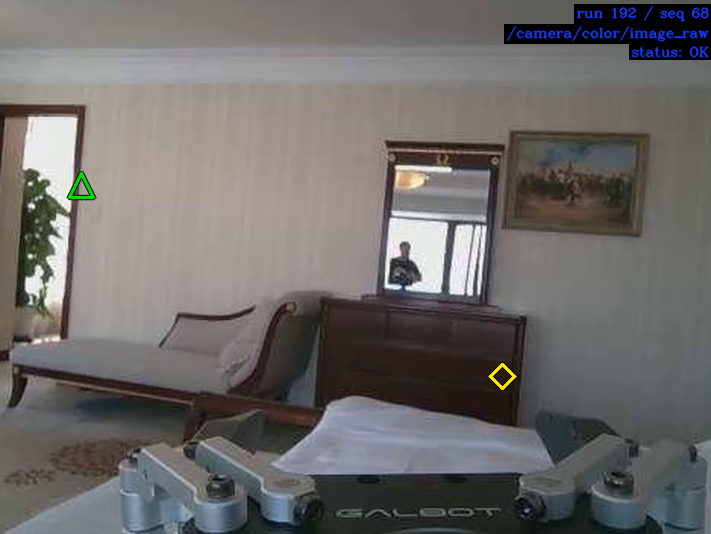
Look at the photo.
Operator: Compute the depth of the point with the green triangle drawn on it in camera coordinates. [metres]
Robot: ~4.42 m
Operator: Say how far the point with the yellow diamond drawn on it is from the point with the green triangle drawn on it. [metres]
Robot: ~3.28 m
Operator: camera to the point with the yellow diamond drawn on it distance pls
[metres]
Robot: ~3.18 m
